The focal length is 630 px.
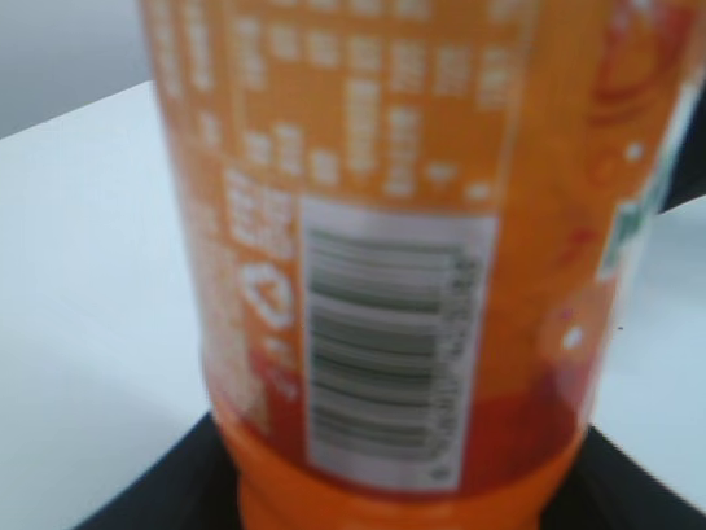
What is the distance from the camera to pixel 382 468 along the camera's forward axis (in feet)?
0.209

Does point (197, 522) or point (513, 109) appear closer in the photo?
point (513, 109)

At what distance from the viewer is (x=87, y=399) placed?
0.785ft

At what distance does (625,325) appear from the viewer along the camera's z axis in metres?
0.262

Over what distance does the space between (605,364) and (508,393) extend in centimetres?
20.3

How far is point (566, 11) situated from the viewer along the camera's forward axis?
0.042m

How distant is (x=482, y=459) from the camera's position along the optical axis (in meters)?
0.064

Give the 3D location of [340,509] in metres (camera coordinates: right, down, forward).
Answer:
(-0.001, 0.026, 0.068)

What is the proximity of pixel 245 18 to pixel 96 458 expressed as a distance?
0.208 metres

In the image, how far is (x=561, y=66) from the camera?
4.4 cm

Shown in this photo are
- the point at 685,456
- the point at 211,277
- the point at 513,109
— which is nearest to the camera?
the point at 513,109

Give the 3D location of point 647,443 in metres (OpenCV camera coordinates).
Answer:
(0.101, 0.061, 0.217)

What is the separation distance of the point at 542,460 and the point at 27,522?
185mm

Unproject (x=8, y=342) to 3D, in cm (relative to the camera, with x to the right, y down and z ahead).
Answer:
(-13.6, 3.1, 26.1)

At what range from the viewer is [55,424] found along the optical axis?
231mm

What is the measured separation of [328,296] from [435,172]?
15 millimetres

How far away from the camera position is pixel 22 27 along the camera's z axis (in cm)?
46.3

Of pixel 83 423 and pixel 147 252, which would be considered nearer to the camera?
pixel 83 423

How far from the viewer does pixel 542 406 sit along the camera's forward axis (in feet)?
0.216

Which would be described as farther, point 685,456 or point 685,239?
point 685,239

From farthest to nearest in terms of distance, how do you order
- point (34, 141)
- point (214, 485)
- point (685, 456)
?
point (34, 141) → point (685, 456) → point (214, 485)

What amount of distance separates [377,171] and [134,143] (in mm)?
379
